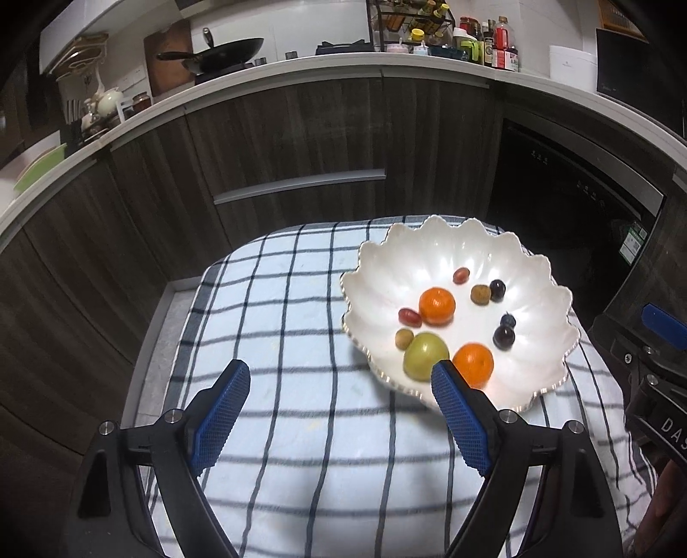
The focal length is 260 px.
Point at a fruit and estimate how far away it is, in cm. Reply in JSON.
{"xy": [425, 349], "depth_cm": 23.8}
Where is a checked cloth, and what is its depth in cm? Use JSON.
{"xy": [330, 464], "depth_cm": 21.5}
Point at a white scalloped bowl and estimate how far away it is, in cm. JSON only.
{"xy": [413, 260], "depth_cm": 36.0}
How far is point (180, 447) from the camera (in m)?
0.055
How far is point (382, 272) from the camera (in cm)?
34.2
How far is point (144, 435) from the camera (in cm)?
5.7
